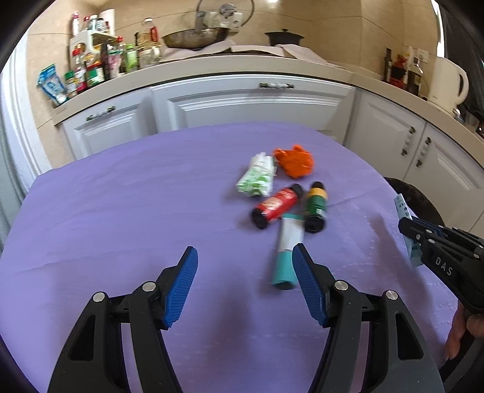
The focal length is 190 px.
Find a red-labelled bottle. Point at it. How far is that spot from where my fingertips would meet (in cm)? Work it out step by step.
Where the fingertips would meet: pixel (244, 251), depth ≈ 13.1 cm
Red-labelled bottle: pixel (274, 206), depth ≈ 17.8 cm
Forward = object depth − fingertip depth = 17.8 − 13.1 = 4.7 cm
Right of the fingertips ≈ 3.0 cm
Down from the fingertips ≈ -3.1 cm
Total distance = √(forward² + right² + down²) = √(4.7² + 3.0² + (-3.1)²) = 6.4 cm
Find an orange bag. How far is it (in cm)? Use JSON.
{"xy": [296, 161], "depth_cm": 23.3}
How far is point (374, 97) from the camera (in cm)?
52.3
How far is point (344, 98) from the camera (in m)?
0.60
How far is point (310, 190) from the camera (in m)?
0.21
